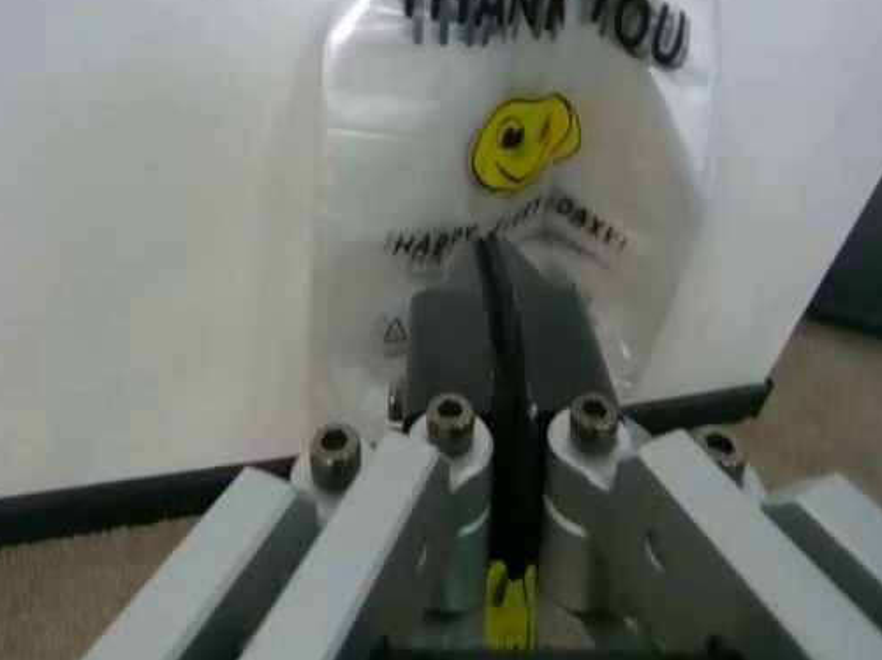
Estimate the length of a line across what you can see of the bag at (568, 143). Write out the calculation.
Actual size ≈ 28.7 cm
Edges: (327, 134), (710, 149)
Apparent size = √((710 - 327)² + (149 - 134)²) = 383 px
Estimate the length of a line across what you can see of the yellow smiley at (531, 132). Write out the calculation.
Actual size ≈ 9.7 cm
Edges: (474, 173), (571, 105)
Apparent size = √((571 - 474)² + (173 - 105)²) = 118 px
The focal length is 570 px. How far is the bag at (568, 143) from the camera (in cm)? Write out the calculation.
Distance = focal length · actual size / apparent size = 570 · 28.7 / 383 = 42.7 cm
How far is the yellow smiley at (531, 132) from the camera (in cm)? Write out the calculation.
Distance = focal length · actual size / apparent size = 570 · 9.7 / 118 = 46.9 cm
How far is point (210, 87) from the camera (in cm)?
38.7
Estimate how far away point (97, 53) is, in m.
0.36
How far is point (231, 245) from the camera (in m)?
0.45
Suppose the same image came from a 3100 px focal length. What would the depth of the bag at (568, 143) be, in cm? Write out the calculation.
Distance = focal length · actual size / apparent size = 3100 · 28.7 / 383 = 232.3 cm
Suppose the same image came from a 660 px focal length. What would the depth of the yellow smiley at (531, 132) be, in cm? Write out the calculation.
Distance = focal length · actual size / apparent size = 660 · 9.7 / 118 = 54.3 cm
